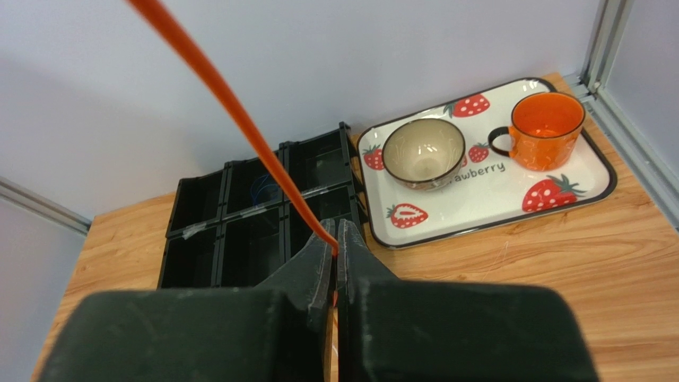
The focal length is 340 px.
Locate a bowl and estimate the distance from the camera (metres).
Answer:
(423,151), 0.588 metres

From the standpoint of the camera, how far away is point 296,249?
541 millimetres

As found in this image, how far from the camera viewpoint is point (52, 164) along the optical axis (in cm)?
71.9

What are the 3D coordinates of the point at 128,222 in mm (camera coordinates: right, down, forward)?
(-501, 78, 822)

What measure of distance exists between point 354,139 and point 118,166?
514 mm

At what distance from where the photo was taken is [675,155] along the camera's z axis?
0.484 meters

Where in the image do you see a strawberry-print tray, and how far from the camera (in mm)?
(494, 191), 531 mm

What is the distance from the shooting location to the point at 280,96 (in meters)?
0.617

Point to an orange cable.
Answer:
(232, 103)

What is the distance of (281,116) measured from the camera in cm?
65.8

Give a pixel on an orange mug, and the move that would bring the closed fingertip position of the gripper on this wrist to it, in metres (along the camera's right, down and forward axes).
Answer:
(546, 123), offset (0.320, -0.117, 0.363)

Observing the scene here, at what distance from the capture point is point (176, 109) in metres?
0.624

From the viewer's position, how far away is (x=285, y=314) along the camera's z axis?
4.1cm

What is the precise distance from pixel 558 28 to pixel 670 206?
0.310 m

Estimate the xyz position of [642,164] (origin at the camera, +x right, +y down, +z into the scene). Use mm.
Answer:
(462, -38, 508)

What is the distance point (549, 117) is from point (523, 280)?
0.804 feet

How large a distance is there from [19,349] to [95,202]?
0.333m

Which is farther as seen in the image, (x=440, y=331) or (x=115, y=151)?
(x=115, y=151)

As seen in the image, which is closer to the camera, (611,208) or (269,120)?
(611,208)

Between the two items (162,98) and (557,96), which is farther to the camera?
(162,98)

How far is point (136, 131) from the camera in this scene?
0.660 meters
